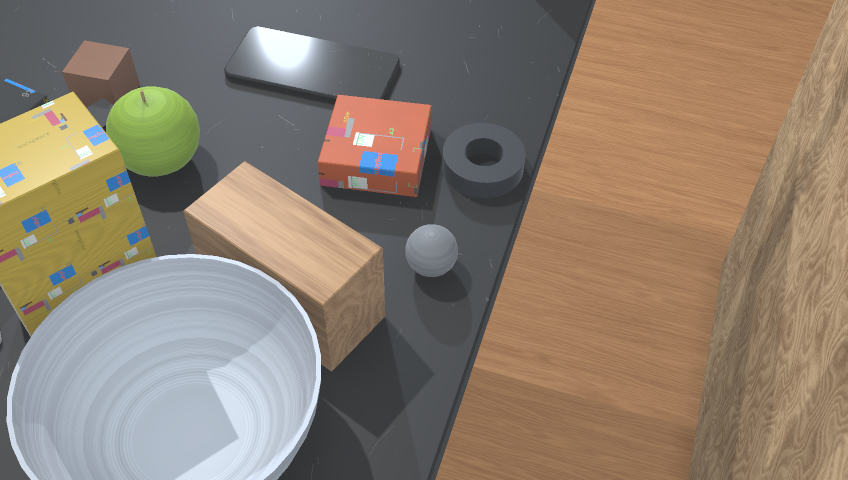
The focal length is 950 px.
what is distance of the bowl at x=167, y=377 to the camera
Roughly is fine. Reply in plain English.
Approximately 26 inches.

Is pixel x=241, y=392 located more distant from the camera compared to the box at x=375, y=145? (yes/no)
No.

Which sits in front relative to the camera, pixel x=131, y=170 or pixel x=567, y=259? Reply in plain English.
Pixel x=131, y=170 is closest.

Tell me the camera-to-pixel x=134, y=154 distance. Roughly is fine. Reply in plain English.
29 inches from the camera.

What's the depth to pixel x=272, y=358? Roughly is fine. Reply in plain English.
25 inches, roughly.

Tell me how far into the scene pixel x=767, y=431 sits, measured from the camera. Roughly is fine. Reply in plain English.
Roughly 39 inches.

